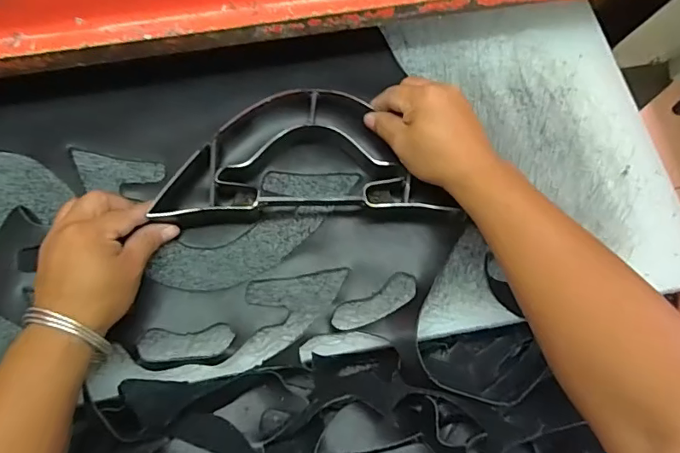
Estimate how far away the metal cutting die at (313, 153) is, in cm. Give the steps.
Edge pixels: (147, 216), (452, 198)
True size ≈ 27.8 cm
Size in the image = √((452 - 147)² + (216 - 198)²) = 306 px
Focal length ≈ 500 px
Distance = focal length · true size / size in the image = 500 · 27.8 / 306 = 45.4 cm
